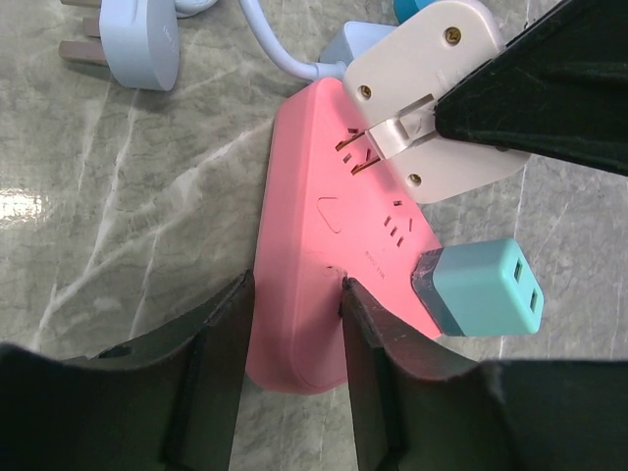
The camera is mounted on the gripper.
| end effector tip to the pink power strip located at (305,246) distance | 1.6 centimeters |
